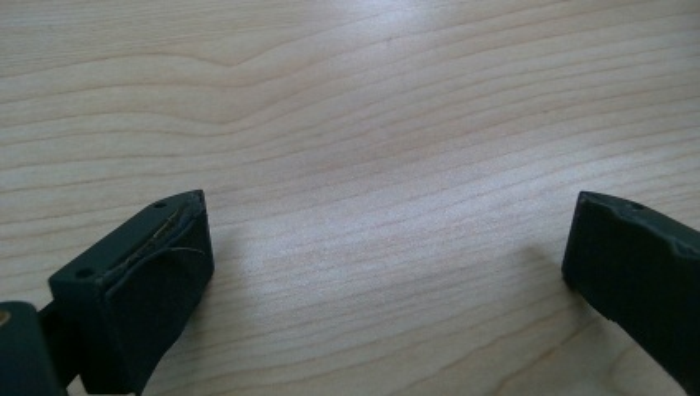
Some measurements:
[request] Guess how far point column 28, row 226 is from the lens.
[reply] 10.1 centimeters
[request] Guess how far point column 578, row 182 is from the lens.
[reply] 10.6 centimeters
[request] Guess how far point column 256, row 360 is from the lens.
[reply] 8.7 centimeters
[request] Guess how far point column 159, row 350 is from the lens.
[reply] 6.8 centimeters
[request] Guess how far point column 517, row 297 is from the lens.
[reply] 9.3 centimeters
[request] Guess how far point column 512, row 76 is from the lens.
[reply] 12.2 centimeters
